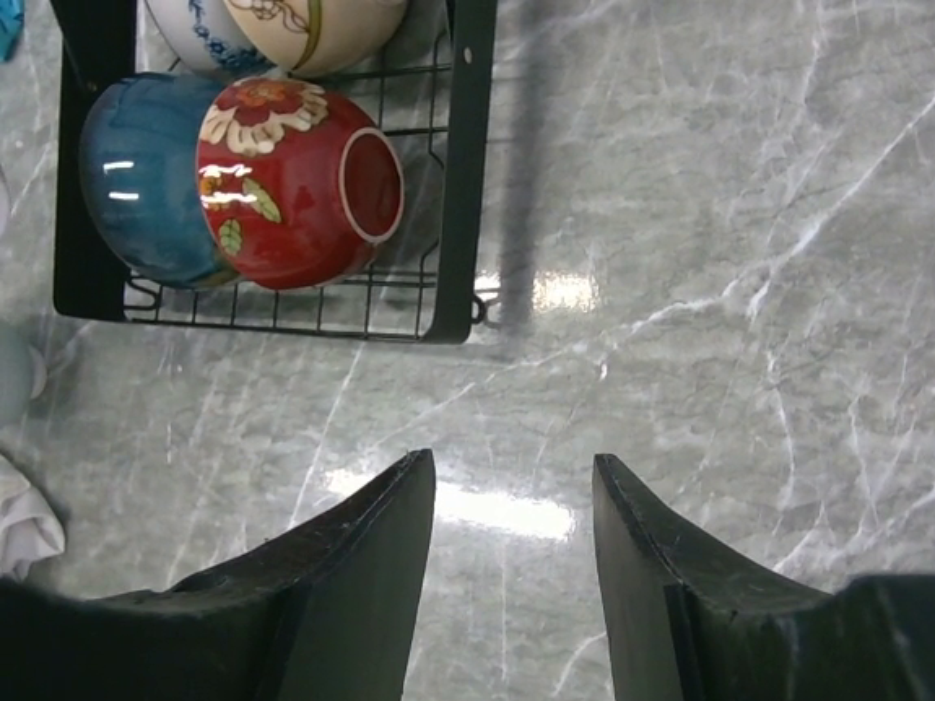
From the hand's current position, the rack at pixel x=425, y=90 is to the left.
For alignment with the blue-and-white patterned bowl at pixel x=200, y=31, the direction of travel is left.
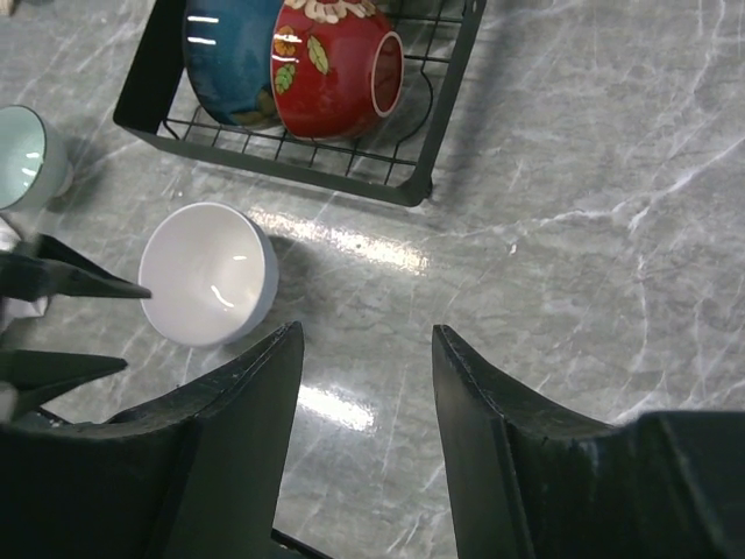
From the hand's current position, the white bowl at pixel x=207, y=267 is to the left.
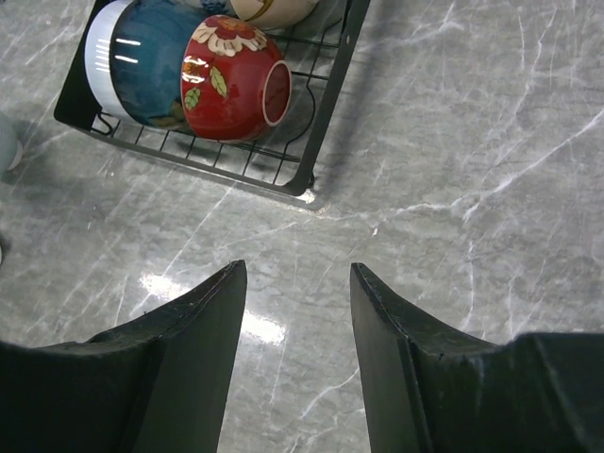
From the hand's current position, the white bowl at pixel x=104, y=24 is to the left.
